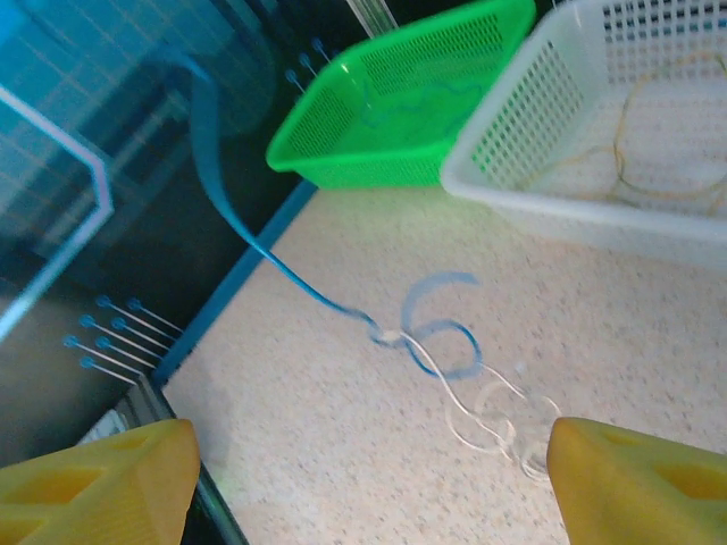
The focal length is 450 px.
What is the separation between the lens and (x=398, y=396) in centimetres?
43.1

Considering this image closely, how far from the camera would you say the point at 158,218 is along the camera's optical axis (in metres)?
0.675

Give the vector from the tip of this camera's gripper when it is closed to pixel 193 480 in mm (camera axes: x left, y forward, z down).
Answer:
(38, 1, 9)

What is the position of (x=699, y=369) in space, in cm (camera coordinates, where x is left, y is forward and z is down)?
(-23.2, 30.6, 6.4)

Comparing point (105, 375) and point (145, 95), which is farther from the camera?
point (105, 375)

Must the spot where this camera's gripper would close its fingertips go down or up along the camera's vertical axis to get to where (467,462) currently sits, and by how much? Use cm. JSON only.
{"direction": "down", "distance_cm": 11.6}

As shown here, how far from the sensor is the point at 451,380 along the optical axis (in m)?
0.409

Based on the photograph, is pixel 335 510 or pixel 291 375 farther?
pixel 291 375

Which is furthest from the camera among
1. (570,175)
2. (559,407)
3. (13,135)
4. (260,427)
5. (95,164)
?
(95,164)

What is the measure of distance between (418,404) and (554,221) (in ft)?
0.665

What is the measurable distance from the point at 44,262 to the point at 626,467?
717 mm

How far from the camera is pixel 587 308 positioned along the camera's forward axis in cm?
37.4

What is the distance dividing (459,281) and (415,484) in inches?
8.00

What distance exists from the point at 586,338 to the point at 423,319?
0.525 feet

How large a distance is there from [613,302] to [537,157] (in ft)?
0.579

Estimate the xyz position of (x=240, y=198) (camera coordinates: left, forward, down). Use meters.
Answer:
(0.209, 0.745, -0.133)

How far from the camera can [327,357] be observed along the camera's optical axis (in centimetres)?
51.4

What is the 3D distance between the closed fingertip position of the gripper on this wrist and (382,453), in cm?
33.8

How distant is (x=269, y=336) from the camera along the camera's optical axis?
59.4cm

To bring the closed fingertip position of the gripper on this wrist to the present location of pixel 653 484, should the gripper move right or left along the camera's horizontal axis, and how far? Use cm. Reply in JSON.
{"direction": "right", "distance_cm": 4.1}

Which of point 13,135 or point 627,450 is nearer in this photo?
point 627,450

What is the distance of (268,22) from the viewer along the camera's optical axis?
69.1 centimetres

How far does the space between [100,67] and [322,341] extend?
462mm

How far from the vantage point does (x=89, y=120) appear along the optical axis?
587mm

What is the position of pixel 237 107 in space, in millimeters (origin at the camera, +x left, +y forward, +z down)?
(201, 700, -269)

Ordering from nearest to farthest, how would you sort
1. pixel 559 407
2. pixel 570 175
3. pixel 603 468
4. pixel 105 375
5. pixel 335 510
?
pixel 603 468, pixel 559 407, pixel 335 510, pixel 570 175, pixel 105 375

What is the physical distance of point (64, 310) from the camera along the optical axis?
631mm
